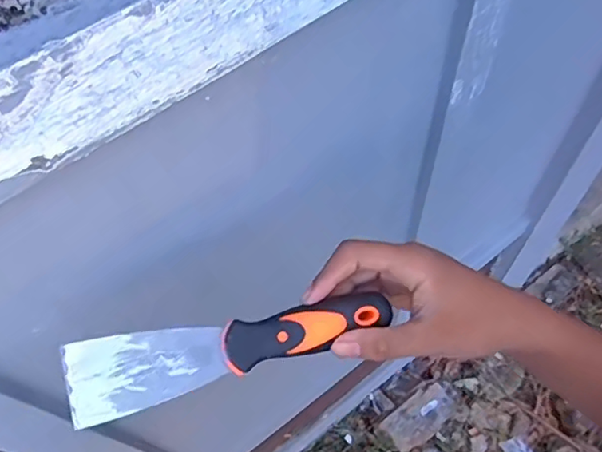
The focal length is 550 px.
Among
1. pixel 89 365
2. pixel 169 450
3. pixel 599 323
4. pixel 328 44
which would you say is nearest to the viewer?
pixel 89 365

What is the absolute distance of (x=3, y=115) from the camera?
235mm

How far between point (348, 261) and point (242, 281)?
0.19 metres

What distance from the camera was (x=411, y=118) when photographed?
0.51 metres

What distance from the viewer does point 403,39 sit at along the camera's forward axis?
436 mm

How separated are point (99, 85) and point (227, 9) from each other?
0.07 metres

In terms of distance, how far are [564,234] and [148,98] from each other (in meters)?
1.73

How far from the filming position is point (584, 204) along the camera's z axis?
1.80 m

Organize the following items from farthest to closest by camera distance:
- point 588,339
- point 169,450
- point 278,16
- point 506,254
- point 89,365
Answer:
point 506,254 > point 169,450 > point 588,339 > point 89,365 > point 278,16

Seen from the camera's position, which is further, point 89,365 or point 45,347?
point 45,347

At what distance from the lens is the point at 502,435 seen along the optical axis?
146.9 cm

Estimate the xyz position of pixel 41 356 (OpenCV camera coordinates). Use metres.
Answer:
(-0.187, 0.094, 0.397)

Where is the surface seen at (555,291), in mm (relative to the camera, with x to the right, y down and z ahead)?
(747, 191, 1624)

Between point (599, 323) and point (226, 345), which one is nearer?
point (226, 345)

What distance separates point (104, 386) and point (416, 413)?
120.0 centimetres

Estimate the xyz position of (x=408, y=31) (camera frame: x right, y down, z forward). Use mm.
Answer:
(84, -151, 430)

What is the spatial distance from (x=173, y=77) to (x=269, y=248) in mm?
273

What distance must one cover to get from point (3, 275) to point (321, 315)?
0.20m

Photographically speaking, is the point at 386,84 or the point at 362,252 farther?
the point at 386,84

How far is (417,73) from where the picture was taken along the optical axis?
467 millimetres

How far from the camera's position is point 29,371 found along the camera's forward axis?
39.9cm

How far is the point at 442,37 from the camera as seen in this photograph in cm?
44.1

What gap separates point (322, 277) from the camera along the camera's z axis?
1.183ft
